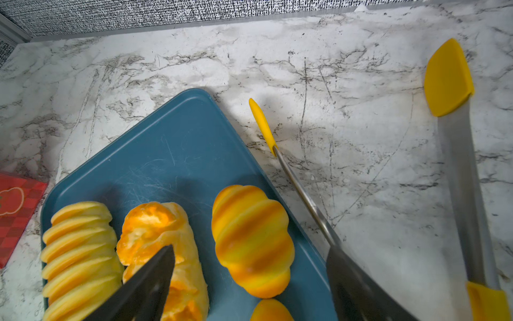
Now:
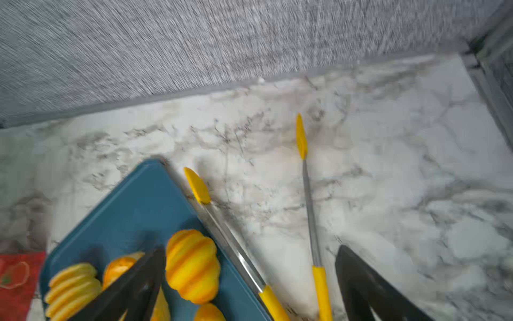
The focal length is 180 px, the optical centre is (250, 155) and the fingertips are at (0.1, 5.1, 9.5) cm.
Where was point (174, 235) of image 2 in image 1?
[227, 190]
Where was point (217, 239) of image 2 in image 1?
[289, 208]
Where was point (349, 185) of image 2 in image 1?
out of view
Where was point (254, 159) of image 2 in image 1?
[349, 108]
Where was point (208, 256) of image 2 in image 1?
[278, 231]
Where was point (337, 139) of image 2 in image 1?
[498, 95]
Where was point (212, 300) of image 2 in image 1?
[279, 295]
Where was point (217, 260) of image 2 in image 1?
[290, 239]
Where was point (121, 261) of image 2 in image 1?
[151, 208]
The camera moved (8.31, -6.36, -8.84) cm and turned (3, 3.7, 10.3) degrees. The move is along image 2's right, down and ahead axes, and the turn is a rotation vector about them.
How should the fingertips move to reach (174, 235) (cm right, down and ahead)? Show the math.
In image 1: (227, 190)
Lens distortion: small
Without the rotation = (227, 190) rotated by (-3, -3.7, -10.3) degrees = (222, 205)
Disparity in x = 222 - 174 = 48 px
Pixels from centre = 222 - 250 = -28 px
Depth = (focal length * move right - pixels from centre * move ahead) / disparity = (180 * 8.31 - (-28) * (-8.84)) / 48 = (1495.8 - 247.52) / 48 = 1248.28 / 48 = 26.0 cm
Right of the camera ~ -11.0 cm
Down from the camera ~ 10.8 cm
Offset = (right, down, depth) - fingertips = (-11.0, 10.8, 26.0) - (0.1, 5.1, 9.5) = (-11.1, 5.7, 16.5) cm
Between the fingers? no
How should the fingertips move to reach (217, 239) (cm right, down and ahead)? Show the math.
In image 1: (289, 208)
Lens distortion: small
Without the rotation = (289, 208) rotated by (-3, -3.7, -10.3) degrees = (287, 211)
Disparity in x = 287 - 217 = 70 px
Pixels from centre = 287 - 250 = 37 px
Depth = (focal length * move right - pixels from centre * move ahead) / disparity = (180 * 8.31 - 37 * (-8.84)) / 70 = (1495.8 - (-327.08)) / 70 = 1822.88 / 70 = 26.0 cm
Right of the camera ~ -4.7 cm
Down from the camera ~ 11.3 cm
Offset = (right, down, depth) - fingertips = (-4.7, 11.3, 26.0) - (0.1, 5.1, 9.5) = (-4.8, 6.2, 16.5) cm
Between the fingers? no
